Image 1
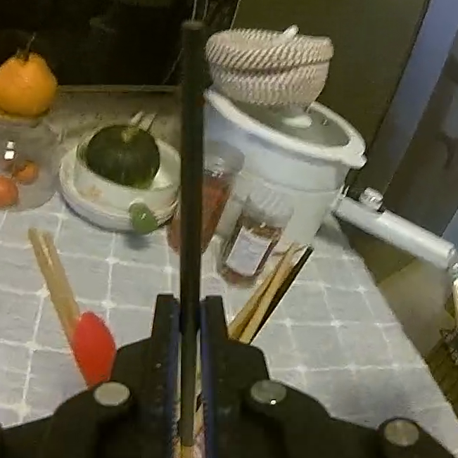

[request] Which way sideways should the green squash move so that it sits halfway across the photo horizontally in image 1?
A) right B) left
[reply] A
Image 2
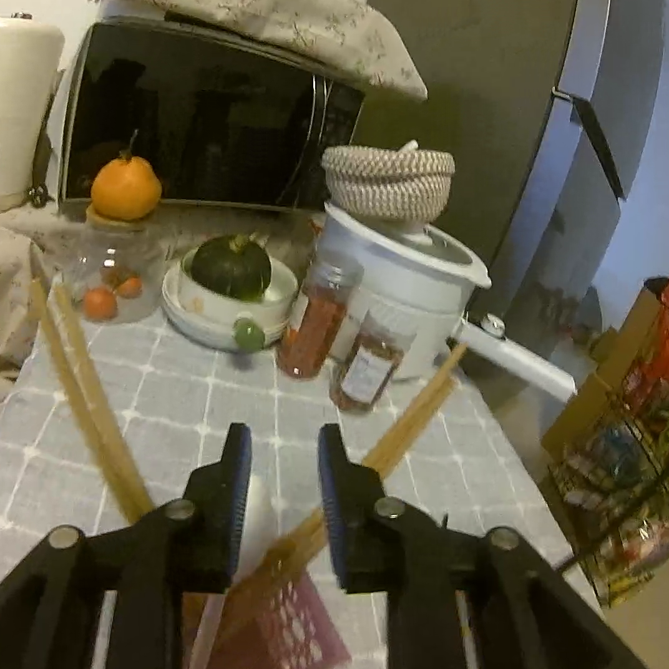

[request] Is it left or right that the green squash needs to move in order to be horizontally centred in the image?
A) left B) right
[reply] B
